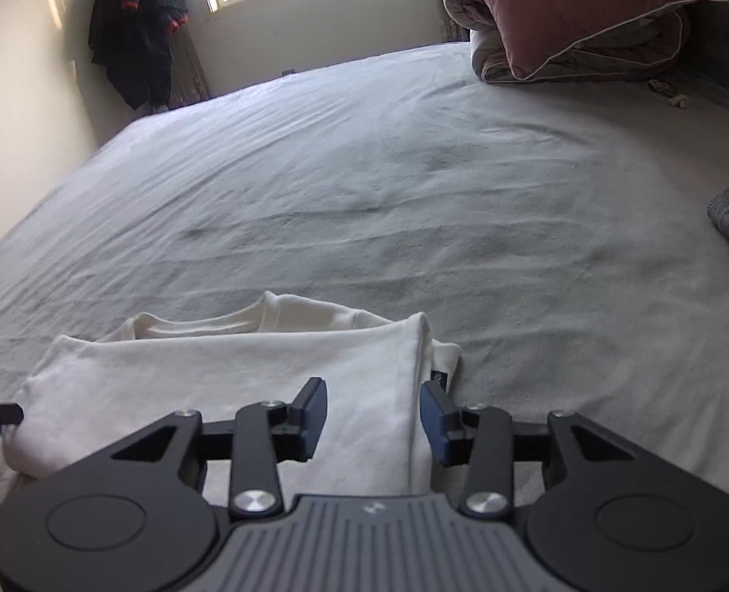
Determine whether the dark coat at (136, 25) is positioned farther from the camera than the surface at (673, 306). Yes.
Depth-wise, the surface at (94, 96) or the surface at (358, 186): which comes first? The surface at (358, 186).
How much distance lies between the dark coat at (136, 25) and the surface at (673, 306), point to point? 2590 millimetres.
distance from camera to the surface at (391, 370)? 188 millimetres.
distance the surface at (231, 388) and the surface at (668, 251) 332 millimetres.
